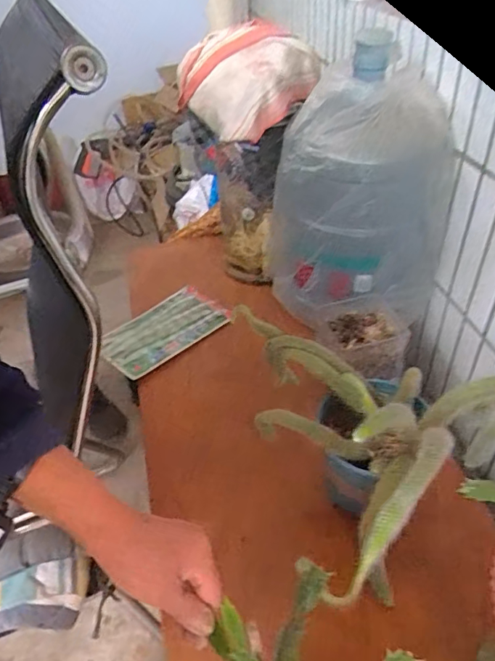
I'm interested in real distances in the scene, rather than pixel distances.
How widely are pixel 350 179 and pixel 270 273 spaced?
0.33 m

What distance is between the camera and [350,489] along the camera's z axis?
63.3 cm

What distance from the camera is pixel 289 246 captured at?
0.98 m

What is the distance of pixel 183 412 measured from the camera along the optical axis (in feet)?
2.89

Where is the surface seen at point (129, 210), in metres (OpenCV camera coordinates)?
(-0.516, -0.525, 2.183)

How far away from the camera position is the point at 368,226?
2.758 ft

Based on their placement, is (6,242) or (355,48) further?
(6,242)

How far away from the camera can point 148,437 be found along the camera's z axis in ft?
2.96

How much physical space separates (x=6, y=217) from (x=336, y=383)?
188.6 cm

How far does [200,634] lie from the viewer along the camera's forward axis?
1.258 ft

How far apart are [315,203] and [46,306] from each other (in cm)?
52.5

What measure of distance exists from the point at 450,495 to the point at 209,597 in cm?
41.9

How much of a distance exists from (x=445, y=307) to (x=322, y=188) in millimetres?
339

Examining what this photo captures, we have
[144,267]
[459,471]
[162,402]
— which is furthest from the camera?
[144,267]

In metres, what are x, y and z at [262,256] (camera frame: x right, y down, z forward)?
(0.032, -0.162, 1.086)

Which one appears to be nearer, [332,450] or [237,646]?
[237,646]

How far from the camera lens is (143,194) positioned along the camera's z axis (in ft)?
6.82

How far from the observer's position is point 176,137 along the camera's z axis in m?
1.90

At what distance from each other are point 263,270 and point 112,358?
0.38m

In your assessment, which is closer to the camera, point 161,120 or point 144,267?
point 144,267

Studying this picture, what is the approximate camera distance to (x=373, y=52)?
0.80 m

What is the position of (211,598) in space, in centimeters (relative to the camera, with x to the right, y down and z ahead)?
(-2.8, 21.1, 39.4)

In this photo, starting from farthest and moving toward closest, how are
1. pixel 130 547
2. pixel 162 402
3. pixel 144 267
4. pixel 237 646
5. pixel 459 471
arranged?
pixel 144 267
pixel 162 402
pixel 459 471
pixel 130 547
pixel 237 646
